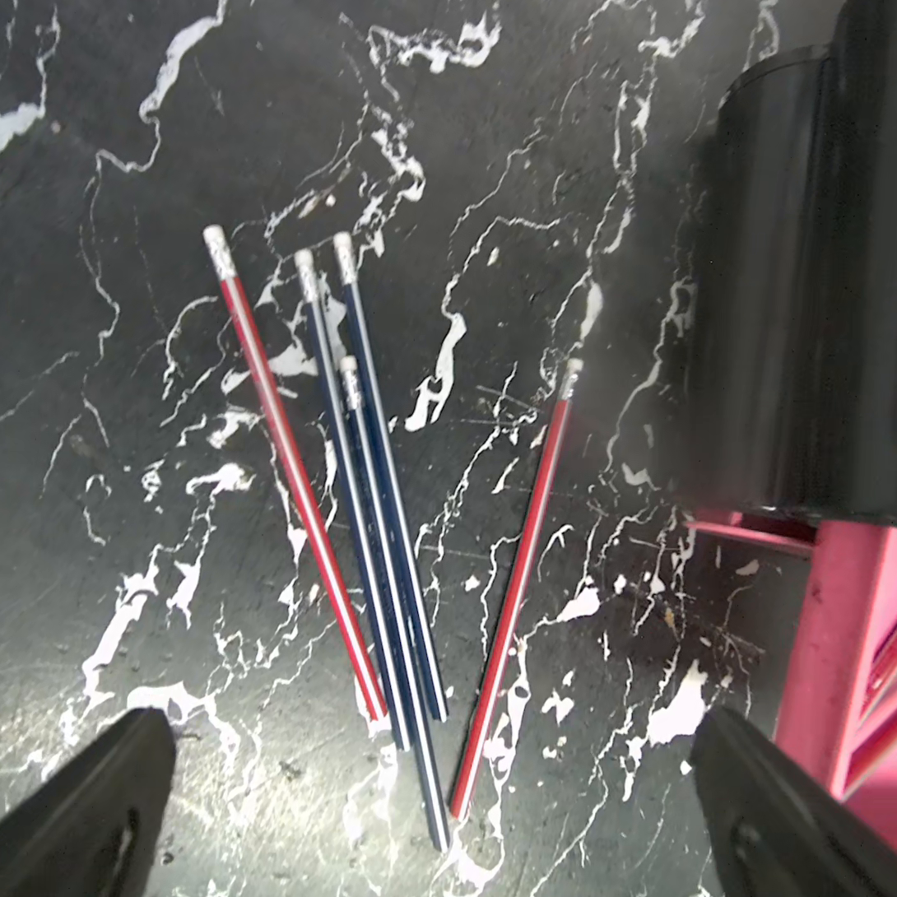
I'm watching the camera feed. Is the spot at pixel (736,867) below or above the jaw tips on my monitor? below
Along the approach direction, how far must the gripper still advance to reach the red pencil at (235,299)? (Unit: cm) 14.1
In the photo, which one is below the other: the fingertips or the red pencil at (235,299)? the fingertips
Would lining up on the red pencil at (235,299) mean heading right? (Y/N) N
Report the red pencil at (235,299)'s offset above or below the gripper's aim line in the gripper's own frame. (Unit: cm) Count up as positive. 3.5
